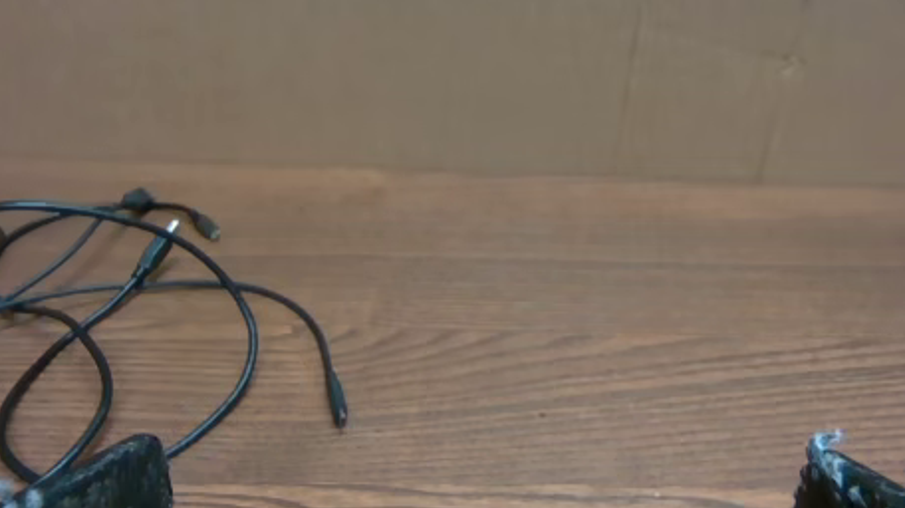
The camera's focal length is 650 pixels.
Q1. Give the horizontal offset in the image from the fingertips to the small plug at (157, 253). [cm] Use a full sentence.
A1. The lateral offset of the small plug at (157, 253) from the gripper fingertips is 23.2 cm left.

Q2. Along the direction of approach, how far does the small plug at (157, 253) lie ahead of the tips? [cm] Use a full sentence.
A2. The small plug at (157, 253) lies ahead of the gripper tips, along the gripper axis, by 32.6 cm.

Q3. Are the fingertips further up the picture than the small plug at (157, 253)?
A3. No.

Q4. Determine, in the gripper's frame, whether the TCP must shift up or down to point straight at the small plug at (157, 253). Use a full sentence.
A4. For pointing at the small plug at (157, 253), the required vertical shift in the gripper's frame is down.

